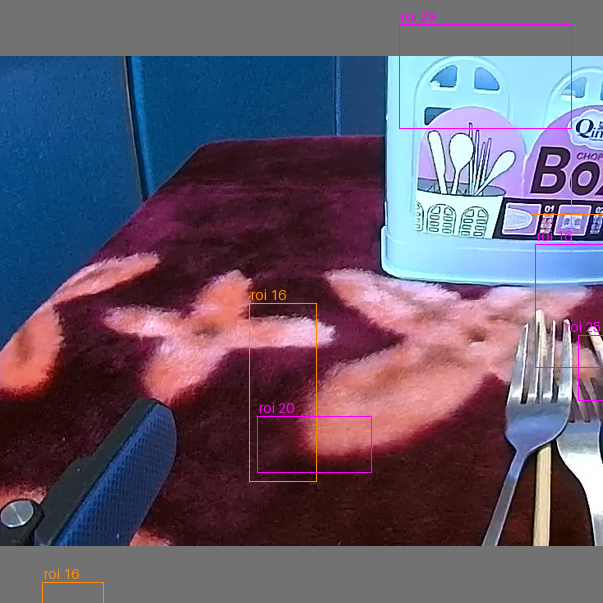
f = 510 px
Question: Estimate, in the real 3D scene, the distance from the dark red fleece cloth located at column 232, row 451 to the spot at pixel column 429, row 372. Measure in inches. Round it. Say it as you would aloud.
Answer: Three inches

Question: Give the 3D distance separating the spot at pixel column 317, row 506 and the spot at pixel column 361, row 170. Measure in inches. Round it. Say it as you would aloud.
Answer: Thirteen inches

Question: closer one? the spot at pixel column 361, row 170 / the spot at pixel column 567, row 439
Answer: The spot at pixel column 567, row 439

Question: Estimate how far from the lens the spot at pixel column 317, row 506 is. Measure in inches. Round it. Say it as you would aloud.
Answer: Six inches

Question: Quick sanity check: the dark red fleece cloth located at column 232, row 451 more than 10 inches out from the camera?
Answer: Nope

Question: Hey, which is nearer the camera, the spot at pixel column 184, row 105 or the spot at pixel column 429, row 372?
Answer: The spot at pixel column 429, row 372

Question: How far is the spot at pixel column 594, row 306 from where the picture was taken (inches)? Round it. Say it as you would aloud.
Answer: Nine inches

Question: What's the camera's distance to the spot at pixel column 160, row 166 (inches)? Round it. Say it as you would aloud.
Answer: Twenty-six inches

